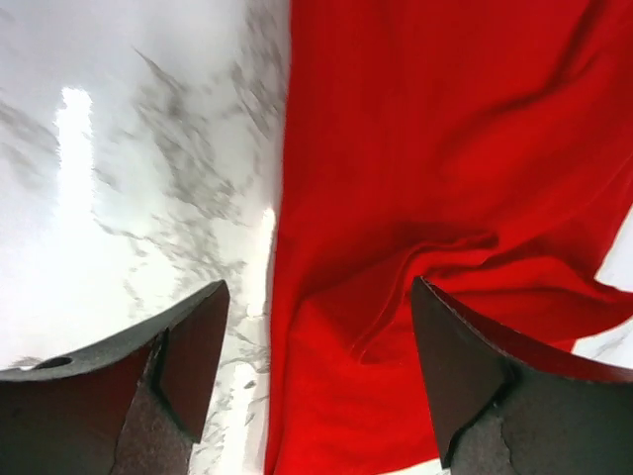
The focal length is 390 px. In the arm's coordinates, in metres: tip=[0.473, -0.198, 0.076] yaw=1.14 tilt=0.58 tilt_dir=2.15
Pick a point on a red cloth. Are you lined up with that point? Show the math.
Red cloth: pixel (460, 136)
Going straight down, the gripper lands at: (284, 239)
Error right in the picture ≈ 0.088 m
Error up in the picture ≈ 0.048 m
Picture right, in the arm's axes = (cos(yaw), sin(yaw)) = (cos(1.14), sin(1.14)) = (0.418, 0.909)
Picture up, in the arm's axes = (-sin(yaw), cos(yaw)) = (-0.909, 0.418)
Move = error right · picture right + error up · picture up = 0.088 · (0.418, 0.909) + 0.048 · (-0.909, 0.418) = (-0.007, 0.100) m
New position = tip + move = (0.473, -0.198) + (-0.007, 0.100) = (0.466, -0.098) m
Length of the move = √((-0.007)² + 0.100²) = 0.100 m
Lined up (within 0.02 m)? 0.100 ≥ 0.02, so no
